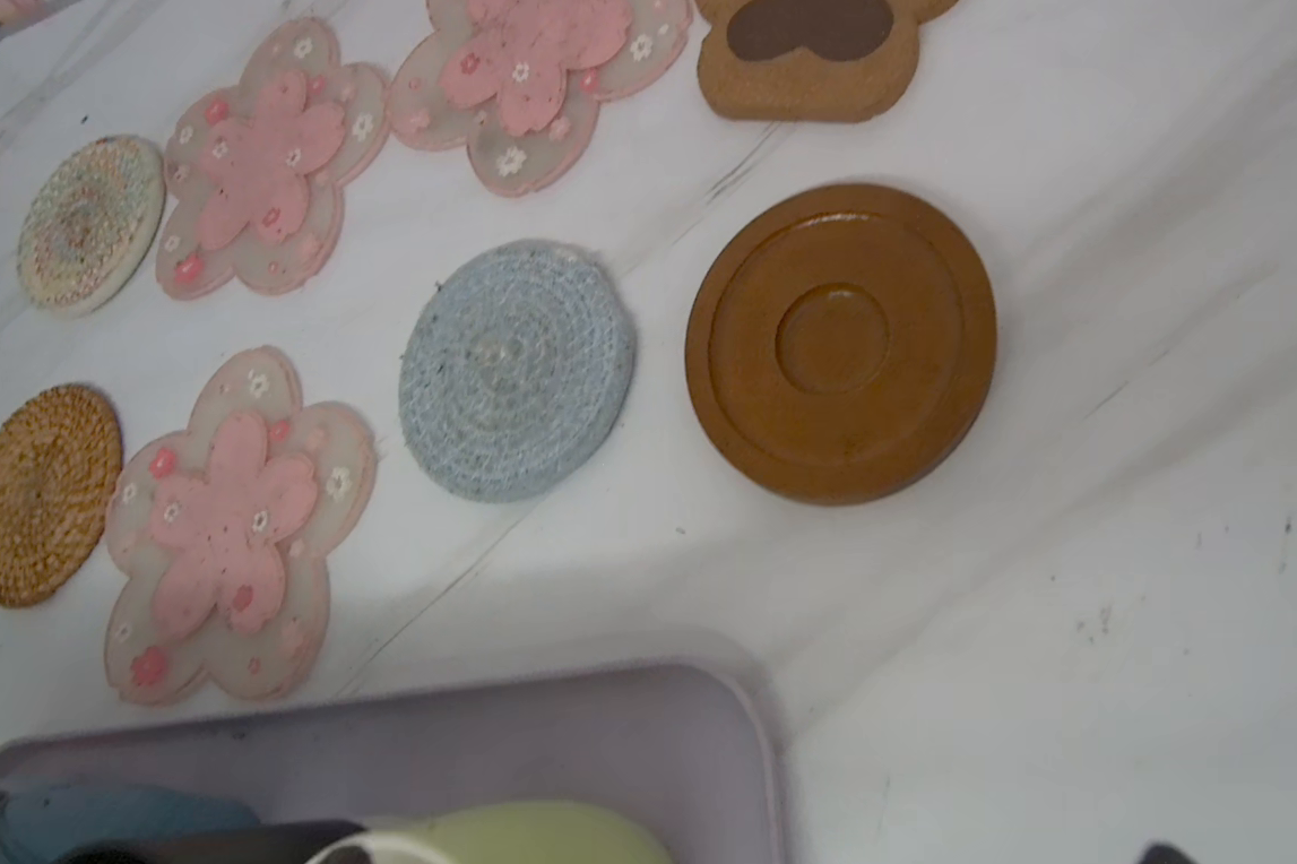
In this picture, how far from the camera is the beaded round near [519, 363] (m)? About 0.309 metres
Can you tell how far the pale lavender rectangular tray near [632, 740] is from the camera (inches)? About 10.1 inches
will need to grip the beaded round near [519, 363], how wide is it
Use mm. About 105 millimetres
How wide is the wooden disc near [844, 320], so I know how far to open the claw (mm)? About 108 millimetres
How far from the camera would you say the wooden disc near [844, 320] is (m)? About 0.268 metres
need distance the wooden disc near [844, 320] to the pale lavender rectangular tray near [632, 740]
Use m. About 0.154 metres
